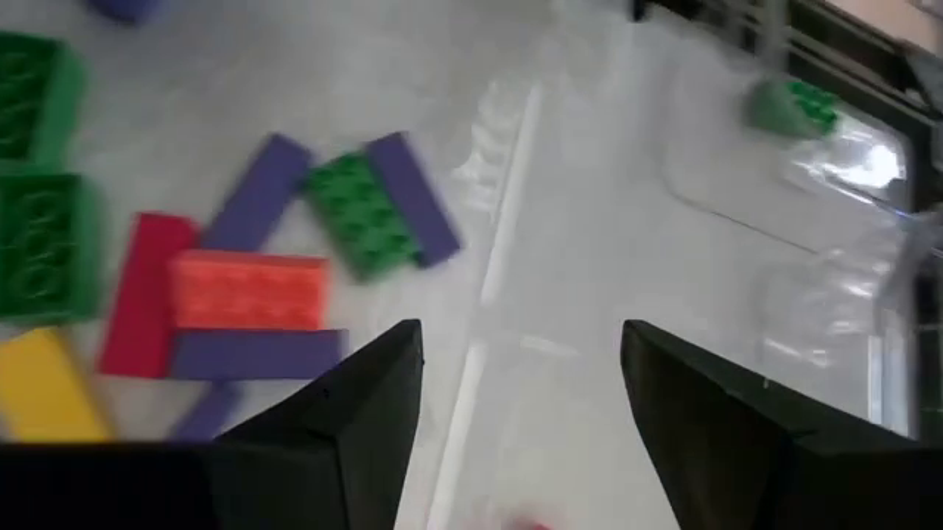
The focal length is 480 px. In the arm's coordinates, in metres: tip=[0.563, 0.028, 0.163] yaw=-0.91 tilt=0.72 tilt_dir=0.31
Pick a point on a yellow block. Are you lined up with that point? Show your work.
Yellow block: pixel (50, 412)
Spot straight below the gripper: (403, 387)
Offset right in the image ≈ -0.148 m
Offset up in the image ≈ -0.015 m
Image right, in the arm's axes = (cos(yaw), sin(yaw)) = (cos(-0.91), sin(-0.91)) = (0.614, -0.790)
Image up, in the arm's axes = (-sin(yaw), cos(yaw)) = (0.790, 0.614)
Move = offset right * image right + offset up * image up = -0.148 * (0.614, -0.790) + (-0.015) * (0.790, 0.614) = (-0.103, 0.108) m
New position = tip + move = (0.563, 0.028) + (-0.103, 0.108) = (0.460, 0.136) m
Distance to move = sqrt((-0.103)^2 + 0.108^2) = 0.149 m
Lined up (within 0.02 m)? 0.149 >= 0.02, so no
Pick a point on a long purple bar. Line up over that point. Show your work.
Long purple bar: pixel (221, 354)
Spot straight below the gripper: (403, 387)
Offset right in the image ≈ -0.087 m
Offset up in the image ≈ 0.012 m
Image right, in the arm's axes = (cos(yaw), sin(yaw)) = (cos(-0.91), sin(-0.91)) = (0.614, -0.790)
Image up, in the arm's axes = (-sin(yaw), cos(yaw)) = (0.790, 0.614)
Move = offset right * image right + offset up * image up = -0.087 * (0.614, -0.790) + 0.012 * (0.790, 0.614) = (-0.044, 0.076) m
New position = tip + move = (0.563, 0.028) + (-0.044, 0.076) = (0.519, 0.104) m
Distance to move = sqrt((-0.044)^2 + 0.076^2) = 0.088 m
Lined up to begin with (within 0.02 m)? 0.088 >= 0.02, so no
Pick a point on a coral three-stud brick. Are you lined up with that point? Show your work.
Coral three-stud brick: pixel (240, 292)
Spot straight below the gripper: (403, 387)
Offset right in the image ≈ -0.081 m
Offset up in the image ≈ 0.038 m
Image right, in the arm's axes = (cos(yaw), sin(yaw)) = (cos(-0.91), sin(-0.91)) = (0.614, -0.790)
Image up, in the arm's axes = (-sin(yaw), cos(yaw)) = (0.790, 0.614)
Move = offset right * image right + offset up * image up = -0.081 * (0.614, -0.790) + 0.038 * (0.790, 0.614) = (-0.020, 0.087) m
New position = tip + move = (0.563, 0.028) + (-0.020, 0.087) = (0.543, 0.115) m
Distance to move = sqrt((-0.020)^2 + 0.087^2) = 0.089 m
Lined up (within 0.02 m)? 0.089 >= 0.02, so no
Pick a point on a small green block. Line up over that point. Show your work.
Small green block: pixel (47, 200)
Spot straight below the gripper: (403, 387)
Offset right in the image ≈ -0.165 m
Offset up in the image ≈ 0.074 m
Image right, in the arm's axes = (cos(yaw), sin(yaw)) = (cos(-0.91), sin(-0.91)) = (0.614, -0.790)
Image up, in the arm's axes = (-sin(yaw), cos(yaw)) = (0.790, 0.614)
Move = offset right * image right + offset up * image up = -0.165 * (0.614, -0.790) + 0.074 * (0.790, 0.614) = (-0.043, 0.176) m
New position = tip + move = (0.563, 0.028) + (-0.043, 0.176) = (0.520, 0.204) m
Distance to move = sqrt((-0.043)^2 + 0.176^2) = 0.181 m
Lined up to begin with (within 0.02 m)? 0.181 >= 0.02, so no
